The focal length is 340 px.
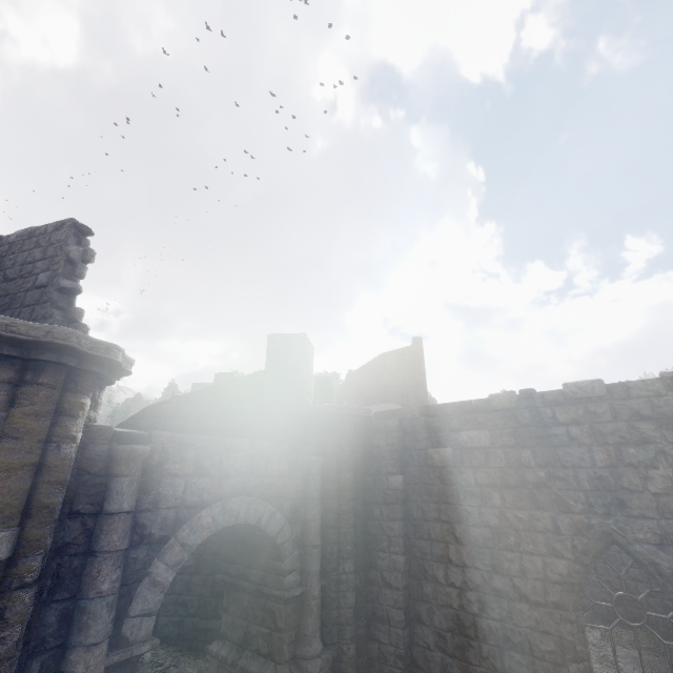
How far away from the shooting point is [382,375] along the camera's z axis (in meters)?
44.1

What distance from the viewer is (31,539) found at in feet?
13.3

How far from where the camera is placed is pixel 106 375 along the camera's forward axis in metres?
5.23

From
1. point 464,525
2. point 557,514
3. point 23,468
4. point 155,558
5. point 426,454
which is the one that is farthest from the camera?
point 426,454

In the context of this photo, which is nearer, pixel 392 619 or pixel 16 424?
pixel 16 424

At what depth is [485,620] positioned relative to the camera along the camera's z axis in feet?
22.6

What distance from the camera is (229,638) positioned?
766 cm

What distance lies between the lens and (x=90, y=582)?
4.57 meters

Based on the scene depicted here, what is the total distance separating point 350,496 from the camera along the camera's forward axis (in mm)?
8789

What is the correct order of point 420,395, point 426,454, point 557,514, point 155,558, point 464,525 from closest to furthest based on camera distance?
point 155,558 → point 557,514 → point 464,525 → point 426,454 → point 420,395

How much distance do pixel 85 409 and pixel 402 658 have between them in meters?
8.28

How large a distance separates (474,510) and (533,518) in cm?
119

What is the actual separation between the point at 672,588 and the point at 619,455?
2040mm

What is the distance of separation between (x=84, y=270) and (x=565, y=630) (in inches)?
489

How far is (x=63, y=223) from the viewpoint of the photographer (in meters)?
8.33

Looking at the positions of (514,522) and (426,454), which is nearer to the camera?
(514,522)

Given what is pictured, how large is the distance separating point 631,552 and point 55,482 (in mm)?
9145

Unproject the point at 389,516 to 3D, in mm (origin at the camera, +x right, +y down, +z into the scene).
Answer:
(1356, 4606, 8594)

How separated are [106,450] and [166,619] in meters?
7.04

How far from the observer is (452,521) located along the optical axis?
786 cm

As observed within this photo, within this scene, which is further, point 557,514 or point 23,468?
point 557,514

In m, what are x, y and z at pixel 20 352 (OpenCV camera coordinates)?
(-4.05, 0.21, 4.31)

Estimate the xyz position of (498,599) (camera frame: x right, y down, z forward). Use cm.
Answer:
(330, 535, 684)
